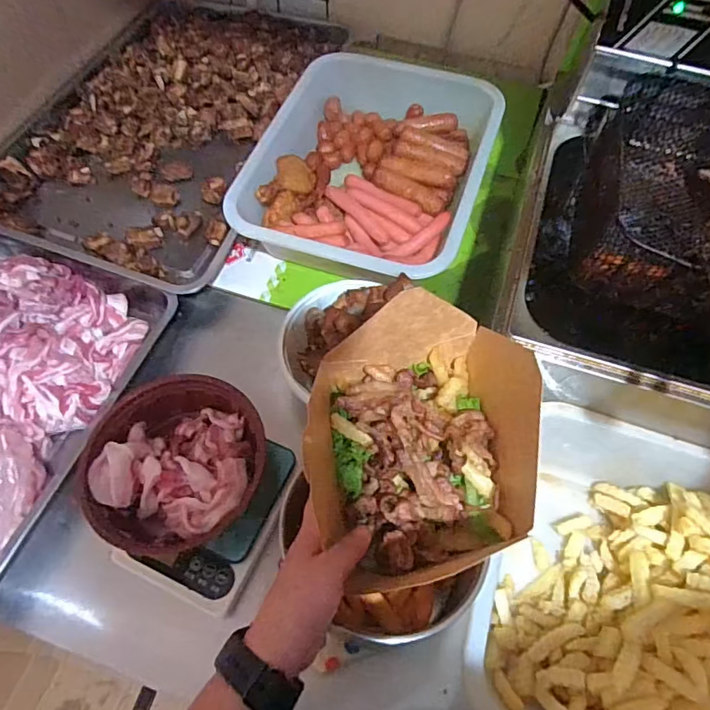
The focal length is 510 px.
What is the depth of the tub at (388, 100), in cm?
71.4
